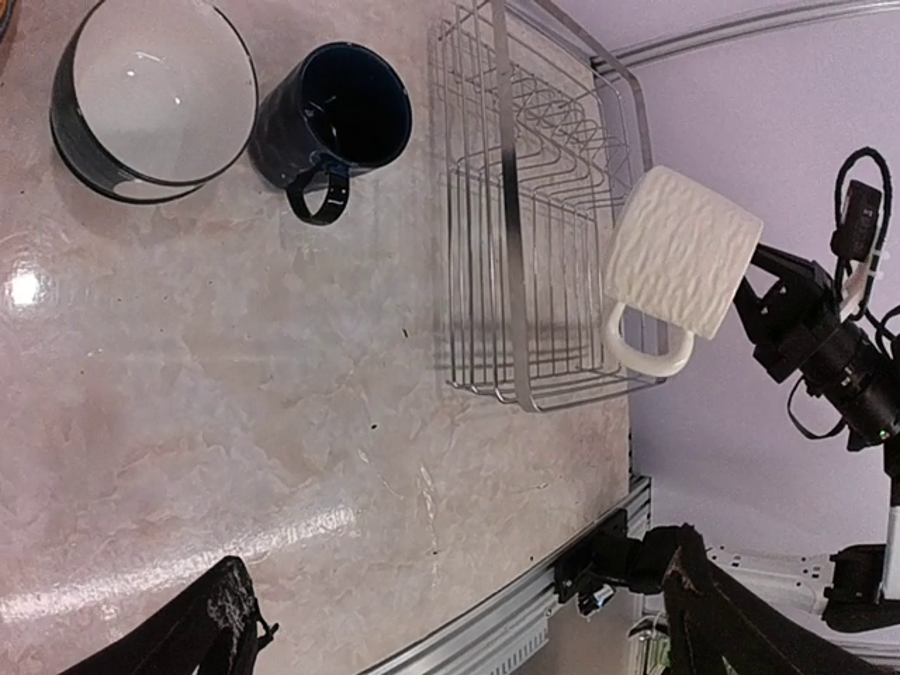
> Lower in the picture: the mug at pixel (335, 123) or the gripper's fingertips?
The gripper's fingertips.
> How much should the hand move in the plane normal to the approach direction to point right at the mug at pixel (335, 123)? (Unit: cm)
8.9 centimetres left, 8.2 centimetres up.
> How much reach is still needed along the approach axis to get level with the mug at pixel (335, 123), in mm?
328 millimetres.
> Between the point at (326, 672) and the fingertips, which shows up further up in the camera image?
The fingertips.
